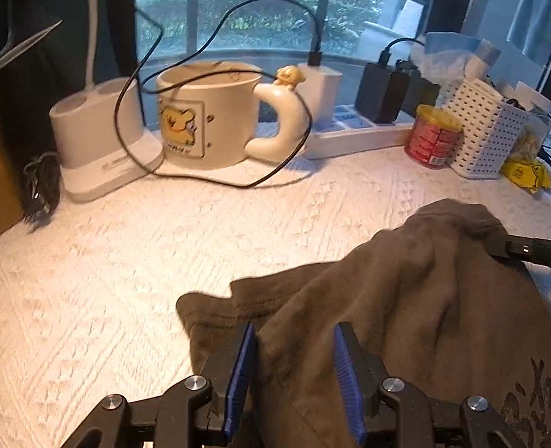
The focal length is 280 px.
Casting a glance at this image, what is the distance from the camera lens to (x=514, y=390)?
10.5cm

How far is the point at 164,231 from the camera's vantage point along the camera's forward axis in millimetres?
192

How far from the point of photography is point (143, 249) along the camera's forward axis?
0.179 metres

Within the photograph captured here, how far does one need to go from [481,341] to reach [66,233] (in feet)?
0.994

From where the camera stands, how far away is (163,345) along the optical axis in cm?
13.5

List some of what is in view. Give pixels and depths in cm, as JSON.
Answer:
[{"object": "white perforated plastic basket", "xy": [486, 132], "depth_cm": 24.8}, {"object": "white two-socket plastic holder", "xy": [100, 137], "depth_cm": 21.8}, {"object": "white textured tablecloth", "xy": [112, 276], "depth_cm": 16.0}, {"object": "dark grey cotton garment", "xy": [389, 322], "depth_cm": 12.8}, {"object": "white power strip", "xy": [360, 131], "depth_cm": 28.0}, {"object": "yellow lid", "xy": [438, 117], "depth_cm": 26.7}]

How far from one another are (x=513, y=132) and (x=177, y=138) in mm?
381

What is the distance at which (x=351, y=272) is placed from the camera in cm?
14.6

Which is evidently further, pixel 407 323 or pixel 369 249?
pixel 369 249

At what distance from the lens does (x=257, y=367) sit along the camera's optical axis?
0.375 feet

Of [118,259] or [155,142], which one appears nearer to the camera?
[118,259]

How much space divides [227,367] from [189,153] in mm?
197

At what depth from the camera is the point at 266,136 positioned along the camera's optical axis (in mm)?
272

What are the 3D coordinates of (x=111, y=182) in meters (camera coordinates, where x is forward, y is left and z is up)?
(0.214, 0.141, 0.039)

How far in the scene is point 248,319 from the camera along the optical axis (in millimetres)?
135

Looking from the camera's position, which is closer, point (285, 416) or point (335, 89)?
point (285, 416)

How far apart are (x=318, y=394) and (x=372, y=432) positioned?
0.183 ft

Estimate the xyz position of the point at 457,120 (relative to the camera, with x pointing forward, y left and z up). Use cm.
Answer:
(27.1, -21.1, 13.0)
